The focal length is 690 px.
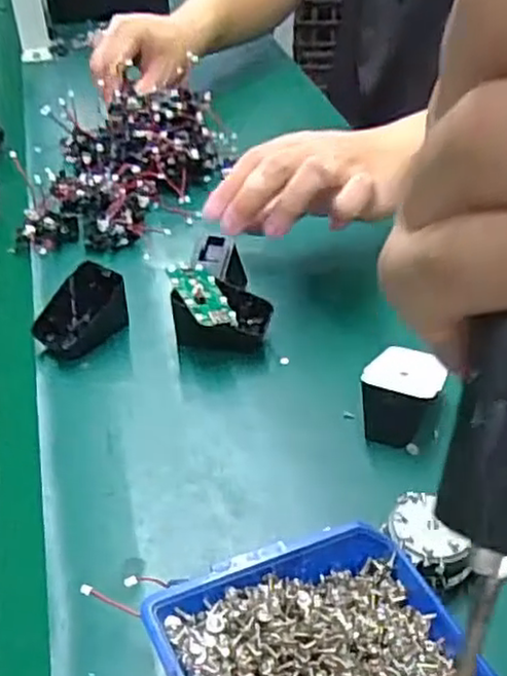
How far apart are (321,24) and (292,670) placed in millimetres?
1424

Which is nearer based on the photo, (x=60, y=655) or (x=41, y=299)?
(x=60, y=655)

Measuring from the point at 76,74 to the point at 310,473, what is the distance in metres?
0.839

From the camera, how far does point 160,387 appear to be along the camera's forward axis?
47.1 centimetres

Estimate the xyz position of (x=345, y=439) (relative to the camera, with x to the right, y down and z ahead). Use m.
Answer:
(0.057, 0.065, 0.434)

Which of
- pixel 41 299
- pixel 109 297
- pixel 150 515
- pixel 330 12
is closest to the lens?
pixel 150 515

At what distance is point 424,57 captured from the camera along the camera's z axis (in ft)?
3.514

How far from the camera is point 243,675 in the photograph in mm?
253

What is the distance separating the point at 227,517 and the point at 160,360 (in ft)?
0.514

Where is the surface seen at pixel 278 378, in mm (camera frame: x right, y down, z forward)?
(16, 31, 485)

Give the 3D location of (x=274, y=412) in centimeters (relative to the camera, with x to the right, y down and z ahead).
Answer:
(1.3, 5.1, 45.5)

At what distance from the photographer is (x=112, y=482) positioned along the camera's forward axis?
0.396 meters

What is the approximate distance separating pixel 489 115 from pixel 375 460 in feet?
0.995

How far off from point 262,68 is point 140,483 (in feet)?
2.242

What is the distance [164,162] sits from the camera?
692mm

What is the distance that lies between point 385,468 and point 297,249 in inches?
10.12

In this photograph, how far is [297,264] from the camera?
60.8 cm

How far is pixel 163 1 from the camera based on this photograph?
1.239 m

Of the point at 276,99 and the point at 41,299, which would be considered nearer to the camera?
the point at 41,299

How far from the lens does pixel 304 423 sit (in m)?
0.447

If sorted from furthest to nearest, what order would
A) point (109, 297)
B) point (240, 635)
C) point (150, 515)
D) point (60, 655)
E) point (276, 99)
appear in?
point (276, 99), point (109, 297), point (150, 515), point (60, 655), point (240, 635)

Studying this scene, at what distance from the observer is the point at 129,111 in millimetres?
724

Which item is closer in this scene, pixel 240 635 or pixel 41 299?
pixel 240 635
